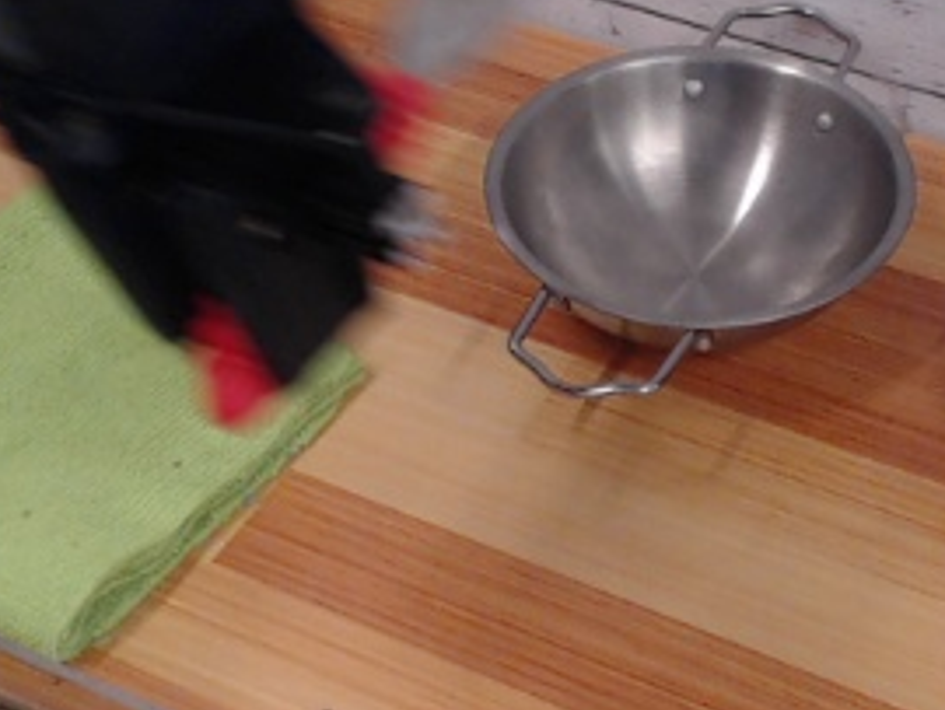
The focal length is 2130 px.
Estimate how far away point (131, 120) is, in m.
0.36
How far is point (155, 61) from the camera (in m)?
0.33
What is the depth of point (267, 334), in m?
0.36
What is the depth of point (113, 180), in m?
0.37
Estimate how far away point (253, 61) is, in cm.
33.4
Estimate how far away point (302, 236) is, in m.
0.35
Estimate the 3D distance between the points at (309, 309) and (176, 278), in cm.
3.2
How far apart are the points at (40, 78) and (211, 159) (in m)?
0.03
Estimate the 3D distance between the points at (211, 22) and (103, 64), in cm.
1.9
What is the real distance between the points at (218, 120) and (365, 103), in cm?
2.5
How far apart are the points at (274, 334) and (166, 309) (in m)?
0.04
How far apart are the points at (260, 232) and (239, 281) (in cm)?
1.3
